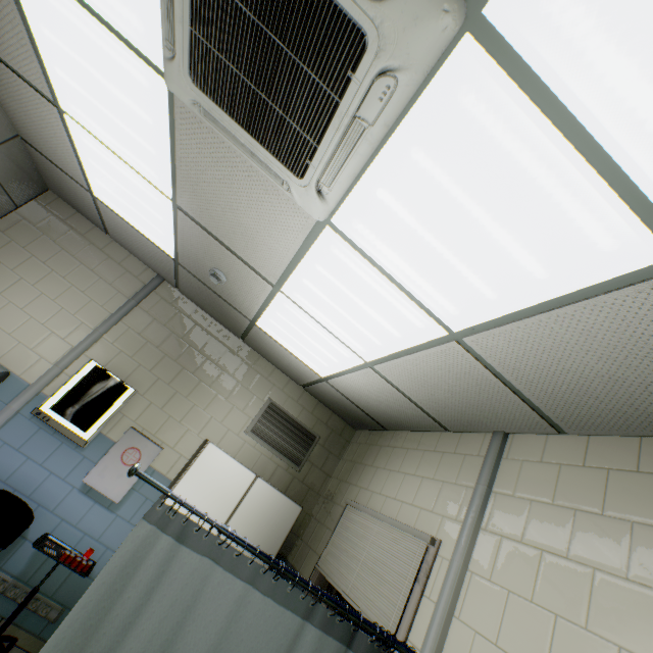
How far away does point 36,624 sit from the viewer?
2859 mm

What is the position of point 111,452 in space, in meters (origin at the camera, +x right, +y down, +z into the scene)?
(-2.13, 1.25, 3.23)

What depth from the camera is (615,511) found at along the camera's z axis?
1599 millimetres

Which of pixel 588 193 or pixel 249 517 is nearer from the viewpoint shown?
pixel 588 193

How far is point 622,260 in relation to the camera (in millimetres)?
1126

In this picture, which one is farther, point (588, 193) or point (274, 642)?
point (274, 642)

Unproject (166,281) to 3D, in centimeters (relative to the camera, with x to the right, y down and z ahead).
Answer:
(-198, -56, 405)

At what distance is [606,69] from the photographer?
0.82 m

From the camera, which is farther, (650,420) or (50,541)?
(50,541)

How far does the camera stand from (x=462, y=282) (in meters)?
1.57

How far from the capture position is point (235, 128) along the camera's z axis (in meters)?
1.52

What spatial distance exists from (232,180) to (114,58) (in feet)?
2.60

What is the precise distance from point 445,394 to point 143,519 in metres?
2.05

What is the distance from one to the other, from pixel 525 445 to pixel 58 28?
3732mm

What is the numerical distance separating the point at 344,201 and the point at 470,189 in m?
0.59

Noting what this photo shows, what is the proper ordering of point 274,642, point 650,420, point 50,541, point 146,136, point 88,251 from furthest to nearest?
point 88,251 > point 50,541 > point 146,136 > point 650,420 > point 274,642

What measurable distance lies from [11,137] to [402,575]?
5007mm

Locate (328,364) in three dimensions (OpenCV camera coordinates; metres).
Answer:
(0.02, 0.38, 3.28)

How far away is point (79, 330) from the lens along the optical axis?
3.57 metres

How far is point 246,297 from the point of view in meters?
3.11

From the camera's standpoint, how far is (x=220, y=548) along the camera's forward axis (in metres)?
1.16

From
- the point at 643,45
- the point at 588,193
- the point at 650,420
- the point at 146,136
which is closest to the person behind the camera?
the point at 643,45

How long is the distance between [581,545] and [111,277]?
4.69 meters
